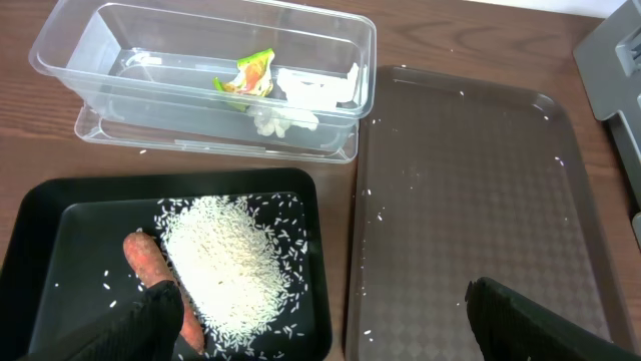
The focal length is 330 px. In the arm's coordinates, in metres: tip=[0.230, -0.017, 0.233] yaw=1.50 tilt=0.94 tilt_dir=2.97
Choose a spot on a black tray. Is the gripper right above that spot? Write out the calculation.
Black tray: at (40, 231)
Where the gripper would land: (286, 330)
Offset right in the picture ≈ -0.239 m
Offset up in the picture ≈ 0.081 m
Picture right, in the arm's axes = (cos(yaw), sin(yaw)) = (cos(1.50), sin(1.50)) = (0.071, 0.997)
Picture up, in the arm's axes = (-sin(yaw), cos(yaw)) = (-0.997, 0.071)
Move = offset right × picture right + offset up × picture up = -0.239 × (0.071, 0.997) + 0.081 × (-0.997, 0.071) = (-0.098, -0.233) m
New position = tip + move = (0.230, -0.017) + (-0.098, -0.233) = (0.132, -0.250) m
Length of the move = √((-0.098)² + (-0.233)²) = 0.253 m
Lined up (within 0.02 m)? 0.253 ≥ 0.02, so no
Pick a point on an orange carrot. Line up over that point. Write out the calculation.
Orange carrot: at (150, 266)
Where the gripper would land: (286, 330)
Offset right in the picture ≈ -0.128 m
Offset up in the picture ≈ 0.051 m
Picture right, in the arm's axes = (cos(yaw), sin(yaw)) = (cos(1.50), sin(1.50)) = (0.071, 0.997)
Picture up, in the arm's axes = (-sin(yaw), cos(yaw)) = (-0.997, 0.071)
Move = offset right × picture right + offset up × picture up = -0.128 × (0.071, 0.997) + 0.051 × (-0.997, 0.071) = (-0.060, -0.124) m
New position = tip + move = (0.230, -0.017) + (-0.060, -0.124) = (0.170, -0.141) m
Length of the move = √((-0.060)² + (-0.124)²) = 0.138 m
Lined up before the move (within 0.02 m)? 0.138 ≥ 0.02, so no
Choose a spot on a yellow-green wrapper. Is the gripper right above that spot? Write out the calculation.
Yellow-green wrapper: at (250, 75)
Where the gripper would land: (286, 330)
Offset right in the picture ≈ -0.064 m
Offset up in the picture ≈ 0.292 m
Picture right, in the arm's axes = (cos(yaw), sin(yaw)) = (cos(1.50), sin(1.50)) = (0.071, 0.997)
Picture up, in the arm's axes = (-sin(yaw), cos(yaw)) = (-0.997, 0.071)
Move = offset right × picture right + offset up × picture up = -0.064 × (0.071, 0.997) + 0.292 × (-0.997, 0.071) = (-0.296, -0.043) m
New position = tip + move = (0.230, -0.017) + (-0.296, -0.043) = (-0.066, -0.060) m
Length of the move = √((-0.296)² + (-0.043)²) = 0.299 m
Lined up (within 0.02 m)? 0.299 ≥ 0.02, so no
